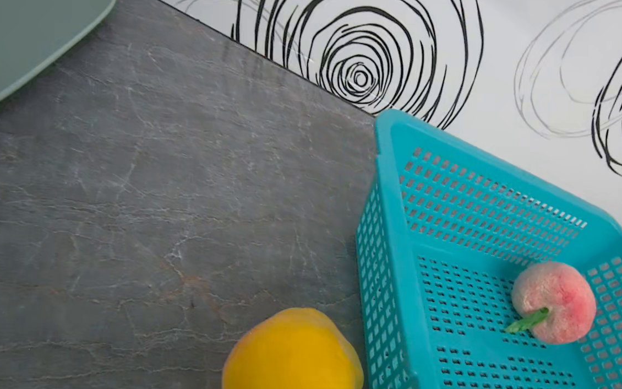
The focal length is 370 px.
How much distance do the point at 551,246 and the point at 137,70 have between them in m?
0.461

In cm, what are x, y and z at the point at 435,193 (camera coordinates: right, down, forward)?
(11.9, 0.0, 33.7)

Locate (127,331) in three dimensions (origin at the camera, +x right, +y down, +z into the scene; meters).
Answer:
(-0.104, 0.076, 0.226)

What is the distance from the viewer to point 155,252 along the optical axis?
263 millimetres

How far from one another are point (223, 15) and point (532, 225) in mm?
421

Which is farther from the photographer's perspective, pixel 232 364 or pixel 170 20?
pixel 170 20

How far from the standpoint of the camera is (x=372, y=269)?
0.273 m

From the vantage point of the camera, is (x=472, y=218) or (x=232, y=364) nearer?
(x=232, y=364)

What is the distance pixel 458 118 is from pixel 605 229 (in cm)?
24.1

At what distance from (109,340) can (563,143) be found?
0.623 m

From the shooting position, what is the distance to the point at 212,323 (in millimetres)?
247

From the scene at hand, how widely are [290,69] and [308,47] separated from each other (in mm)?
36

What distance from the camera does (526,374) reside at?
32.4cm

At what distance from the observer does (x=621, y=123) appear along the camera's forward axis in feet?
1.672

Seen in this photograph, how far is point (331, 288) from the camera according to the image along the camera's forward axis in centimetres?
29.9

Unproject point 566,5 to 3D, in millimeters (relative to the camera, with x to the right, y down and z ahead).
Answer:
(309, -213, 427)

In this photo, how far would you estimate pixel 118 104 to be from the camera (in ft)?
1.074

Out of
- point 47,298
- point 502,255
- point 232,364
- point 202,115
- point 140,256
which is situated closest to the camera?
point 232,364

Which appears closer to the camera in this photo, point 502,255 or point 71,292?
point 71,292

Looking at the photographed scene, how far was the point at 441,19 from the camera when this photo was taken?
456 mm

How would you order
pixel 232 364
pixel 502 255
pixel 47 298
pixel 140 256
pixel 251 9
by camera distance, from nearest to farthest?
1. pixel 232 364
2. pixel 47 298
3. pixel 140 256
4. pixel 502 255
5. pixel 251 9

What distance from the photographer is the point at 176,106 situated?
0.353 meters

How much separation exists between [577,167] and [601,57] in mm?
178
